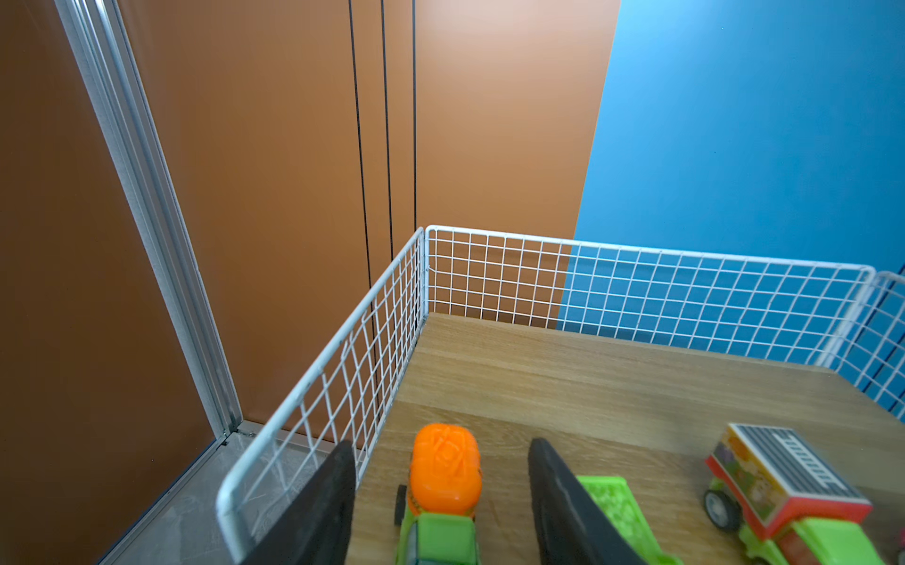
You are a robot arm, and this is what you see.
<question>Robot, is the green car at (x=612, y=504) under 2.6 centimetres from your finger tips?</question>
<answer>No</answer>
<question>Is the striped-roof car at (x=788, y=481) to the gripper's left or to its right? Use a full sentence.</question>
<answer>To center on the striped-roof car at (x=788, y=481), the arm must translate right.</answer>
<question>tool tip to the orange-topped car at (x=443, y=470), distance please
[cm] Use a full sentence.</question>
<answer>The distance from the fingertips to the orange-topped car at (x=443, y=470) is 0.4 centimetres.</answer>
